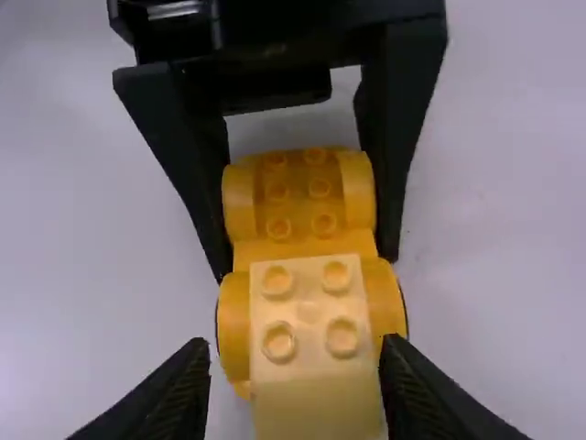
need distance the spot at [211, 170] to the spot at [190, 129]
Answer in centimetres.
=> 1.9 cm
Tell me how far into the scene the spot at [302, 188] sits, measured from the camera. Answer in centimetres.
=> 13.5 cm
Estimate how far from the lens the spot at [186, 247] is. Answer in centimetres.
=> 16.1 cm
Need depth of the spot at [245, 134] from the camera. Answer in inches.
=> 7.7 in
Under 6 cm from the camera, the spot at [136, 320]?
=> no
